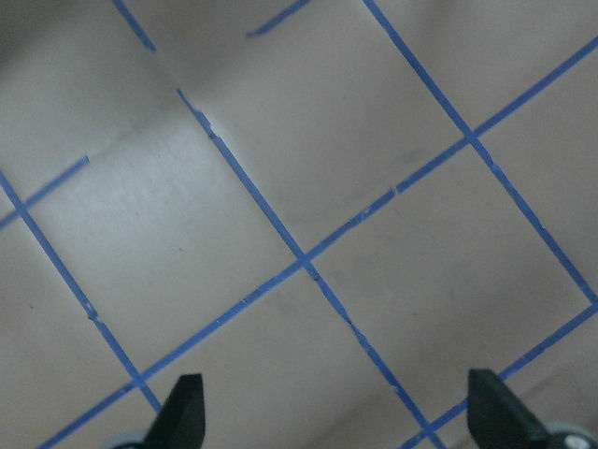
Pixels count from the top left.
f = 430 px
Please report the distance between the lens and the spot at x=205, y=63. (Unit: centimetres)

51.5 centimetres

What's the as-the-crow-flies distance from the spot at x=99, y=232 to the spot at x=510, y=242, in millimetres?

476 millimetres

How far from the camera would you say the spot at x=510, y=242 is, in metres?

0.493 metres

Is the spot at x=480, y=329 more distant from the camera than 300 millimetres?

Yes

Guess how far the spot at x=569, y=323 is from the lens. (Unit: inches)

19.2 inches

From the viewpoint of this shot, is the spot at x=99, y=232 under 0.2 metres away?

No

